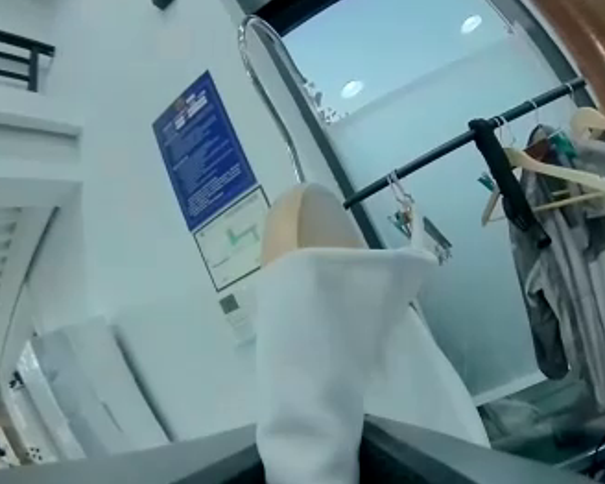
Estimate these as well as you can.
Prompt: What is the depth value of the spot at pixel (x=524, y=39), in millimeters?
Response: Looks like 749 millimeters.

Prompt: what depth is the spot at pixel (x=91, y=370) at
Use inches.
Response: It's about 37.0 inches away.

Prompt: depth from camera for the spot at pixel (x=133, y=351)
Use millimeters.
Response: About 1081 millimeters from the camera.

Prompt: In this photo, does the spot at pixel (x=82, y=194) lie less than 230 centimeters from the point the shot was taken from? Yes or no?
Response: Yes.

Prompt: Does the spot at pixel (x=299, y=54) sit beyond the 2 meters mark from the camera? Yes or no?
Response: No.

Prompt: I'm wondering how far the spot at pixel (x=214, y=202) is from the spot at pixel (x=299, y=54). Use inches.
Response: Around 31.2 inches, point to point.

